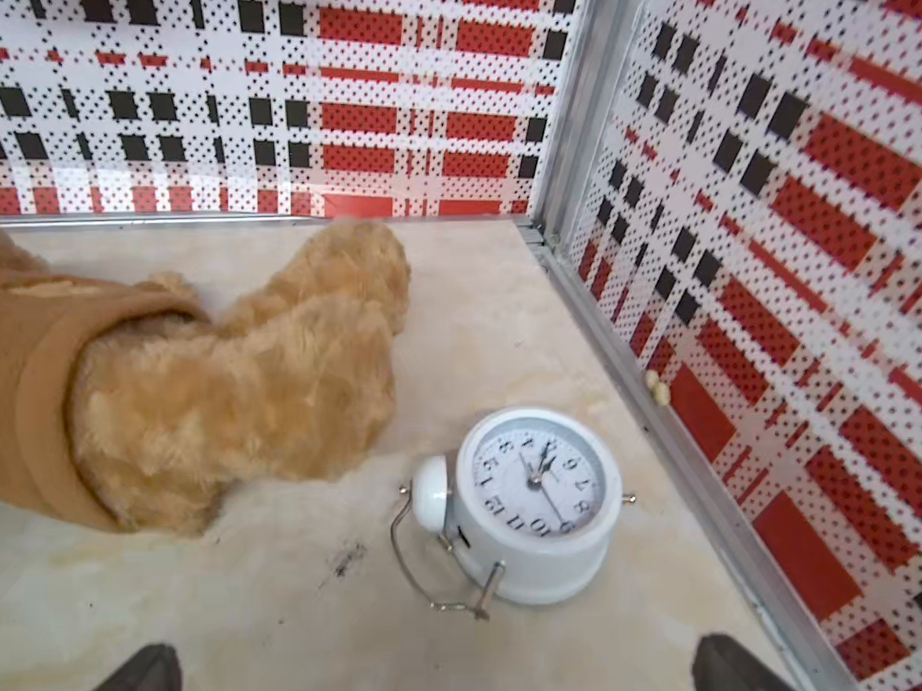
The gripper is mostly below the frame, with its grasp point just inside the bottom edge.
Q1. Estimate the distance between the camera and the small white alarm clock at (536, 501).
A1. 0.270 metres.

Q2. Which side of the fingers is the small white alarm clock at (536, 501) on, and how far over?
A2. 0.053 metres right.

